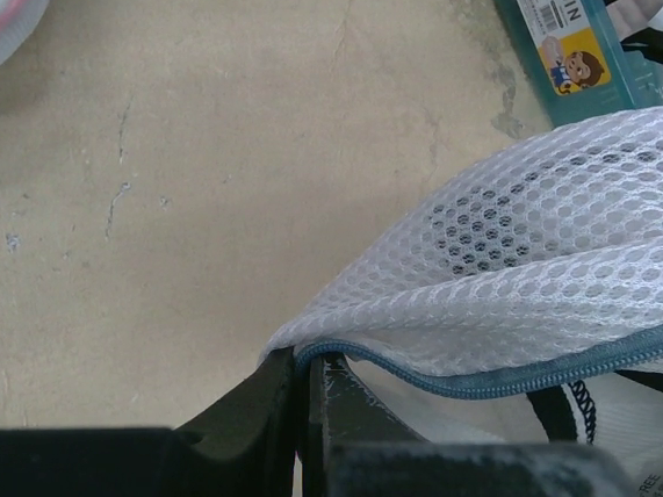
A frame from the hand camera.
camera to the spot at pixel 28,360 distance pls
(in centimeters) 22.6 centimeters
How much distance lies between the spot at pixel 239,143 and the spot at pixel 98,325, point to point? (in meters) 0.122 meters
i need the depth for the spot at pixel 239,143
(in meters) 0.282 meters
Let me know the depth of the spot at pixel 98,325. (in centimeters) 24.1 centimeters
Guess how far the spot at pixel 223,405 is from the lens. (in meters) 0.091 meters
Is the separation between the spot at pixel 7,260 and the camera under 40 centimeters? yes
